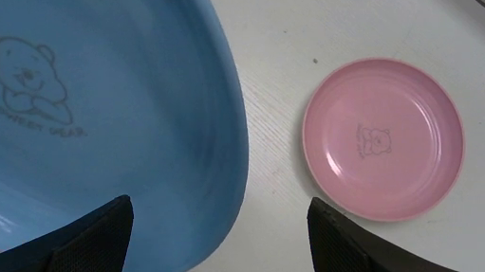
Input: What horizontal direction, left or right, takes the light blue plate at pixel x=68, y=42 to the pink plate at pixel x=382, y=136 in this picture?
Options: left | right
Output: right
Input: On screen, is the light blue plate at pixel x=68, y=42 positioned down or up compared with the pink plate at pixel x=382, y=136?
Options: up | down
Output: up
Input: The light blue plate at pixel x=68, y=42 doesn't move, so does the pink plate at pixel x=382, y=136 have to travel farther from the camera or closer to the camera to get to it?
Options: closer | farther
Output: closer
